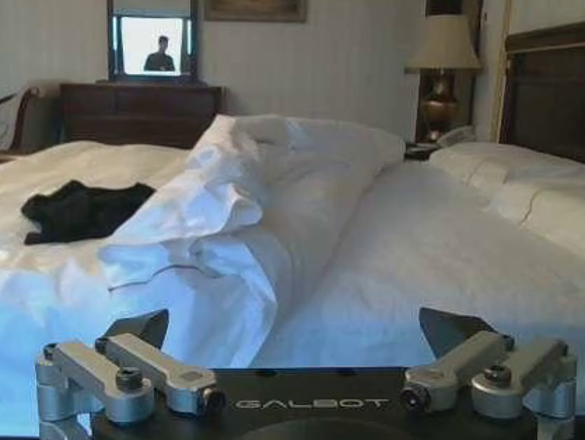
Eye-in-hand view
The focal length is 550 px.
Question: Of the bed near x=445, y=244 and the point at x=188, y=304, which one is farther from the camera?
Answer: The bed near x=445, y=244 is the more distant one.

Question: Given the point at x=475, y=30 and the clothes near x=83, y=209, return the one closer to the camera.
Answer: I'd say the clothes near x=83, y=209.

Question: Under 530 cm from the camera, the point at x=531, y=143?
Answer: yes

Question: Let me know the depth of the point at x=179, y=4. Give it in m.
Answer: About 4.105 m from the camera.

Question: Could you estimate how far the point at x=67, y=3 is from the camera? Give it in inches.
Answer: Maybe 160.7 in.

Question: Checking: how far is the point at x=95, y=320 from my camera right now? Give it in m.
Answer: I'd estimate 0.866 m.

